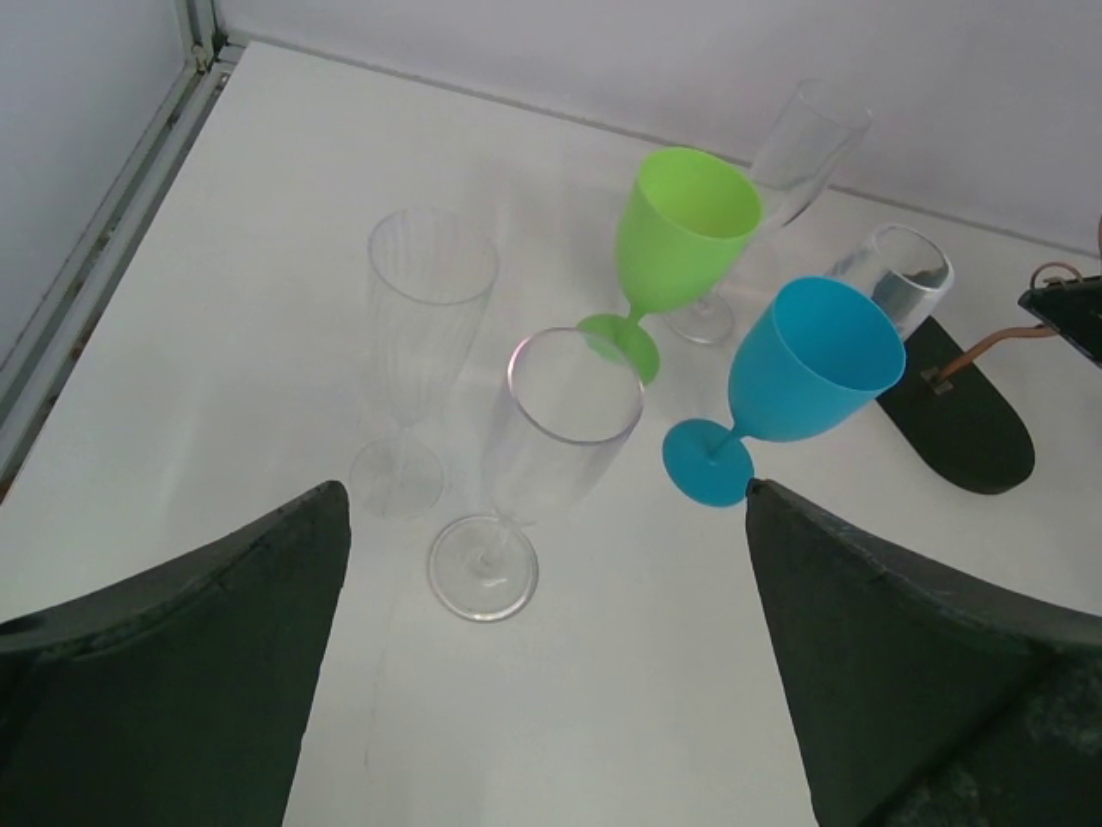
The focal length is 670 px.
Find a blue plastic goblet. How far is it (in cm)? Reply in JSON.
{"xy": [820, 354], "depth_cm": 42.2}
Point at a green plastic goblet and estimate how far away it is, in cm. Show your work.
Pixel: (663, 240)
Opposite edges: (619, 228), (709, 288)
Size in the image = √((709 − 619)² + (288 − 228)²) = 108 px
Real size ≈ 7.0 cm
Depth = focal length × real size / size in the image = 670 × 7.0 / 108 = 43.4 cm
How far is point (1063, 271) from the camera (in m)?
0.802
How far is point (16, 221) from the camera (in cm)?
45.0
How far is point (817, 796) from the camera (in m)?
0.112
